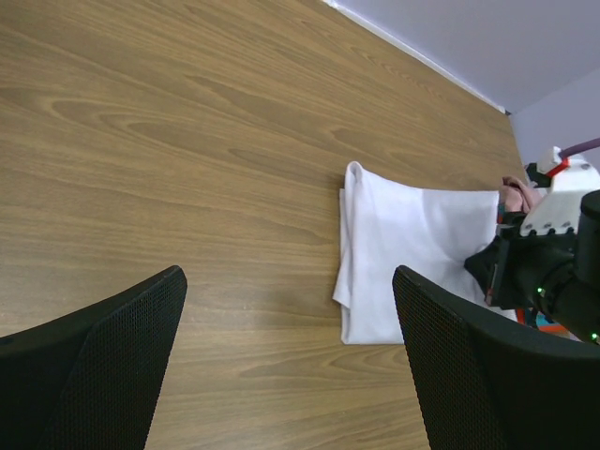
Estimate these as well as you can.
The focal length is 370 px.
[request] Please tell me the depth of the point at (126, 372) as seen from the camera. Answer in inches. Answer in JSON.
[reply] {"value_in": 4.0}
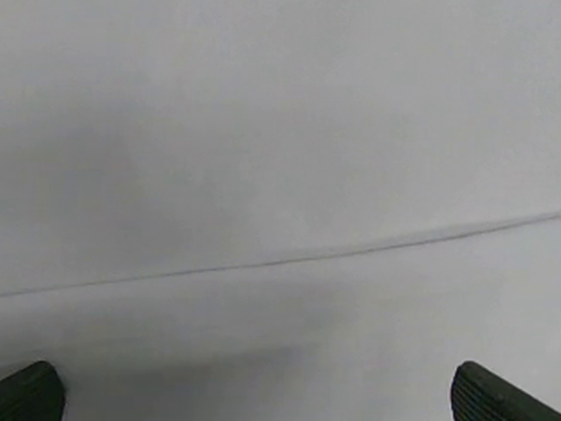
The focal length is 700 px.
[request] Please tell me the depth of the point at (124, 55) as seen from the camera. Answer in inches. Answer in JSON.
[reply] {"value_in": 6.1}
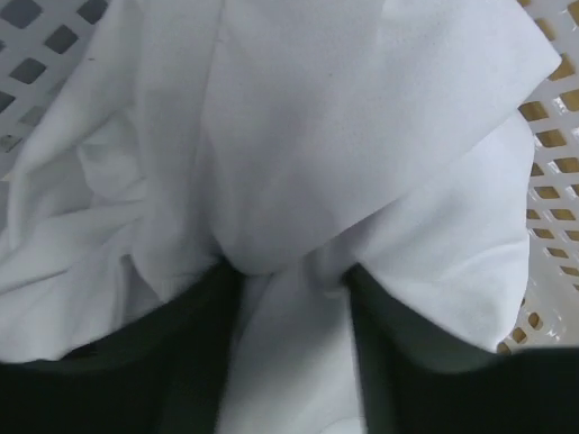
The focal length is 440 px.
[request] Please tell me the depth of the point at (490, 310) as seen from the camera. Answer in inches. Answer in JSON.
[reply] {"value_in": 5.0}
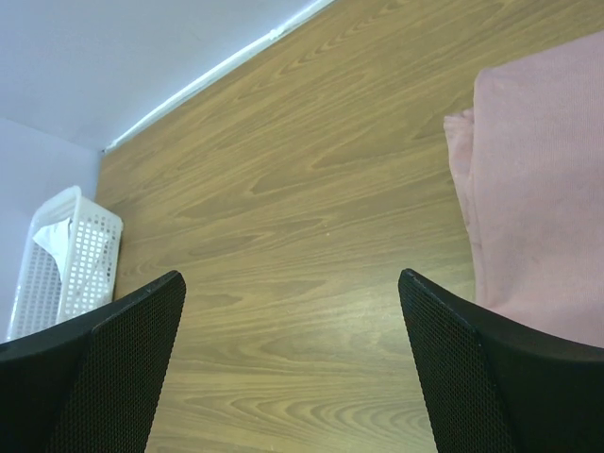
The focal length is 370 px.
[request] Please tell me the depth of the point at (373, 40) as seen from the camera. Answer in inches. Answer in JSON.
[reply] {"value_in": 17.6}
